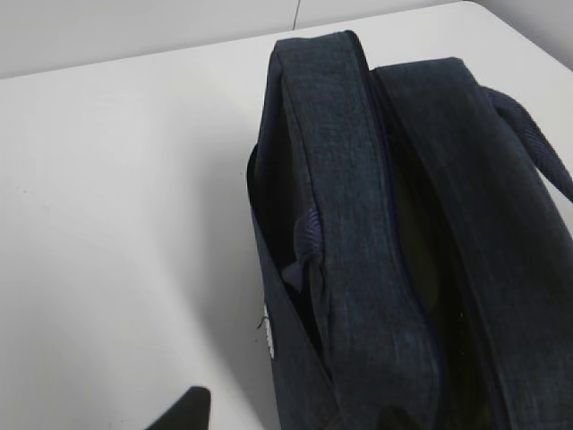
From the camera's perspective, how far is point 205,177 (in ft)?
1.428

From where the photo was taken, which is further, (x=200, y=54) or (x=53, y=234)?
(x=200, y=54)

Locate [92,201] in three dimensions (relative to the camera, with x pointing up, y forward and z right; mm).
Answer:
(0, 399, -175)

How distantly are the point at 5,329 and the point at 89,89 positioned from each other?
26.4 centimetres

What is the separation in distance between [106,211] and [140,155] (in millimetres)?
71

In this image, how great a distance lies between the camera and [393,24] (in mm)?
653

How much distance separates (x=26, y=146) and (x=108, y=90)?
106 millimetres

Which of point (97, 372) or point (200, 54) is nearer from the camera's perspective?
point (97, 372)

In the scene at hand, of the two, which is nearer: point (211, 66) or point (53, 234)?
point (53, 234)

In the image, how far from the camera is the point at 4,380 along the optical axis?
1.005 feet

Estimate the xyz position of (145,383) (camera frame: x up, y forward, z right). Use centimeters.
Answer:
(-13.2, 32.0, -10.2)

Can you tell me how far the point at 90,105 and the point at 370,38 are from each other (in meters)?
0.381

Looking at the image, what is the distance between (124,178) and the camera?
41.9cm

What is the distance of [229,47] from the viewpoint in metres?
0.562

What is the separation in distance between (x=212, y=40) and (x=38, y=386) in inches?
16.99

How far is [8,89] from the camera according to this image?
0.457m

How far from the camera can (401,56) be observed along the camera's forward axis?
0.609m

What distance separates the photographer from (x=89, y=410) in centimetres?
30.5

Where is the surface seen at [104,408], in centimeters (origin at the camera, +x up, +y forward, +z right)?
(-14.3, 30.7, -12.6)

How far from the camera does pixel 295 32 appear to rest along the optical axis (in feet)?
1.989

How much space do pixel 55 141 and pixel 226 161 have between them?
16.4cm
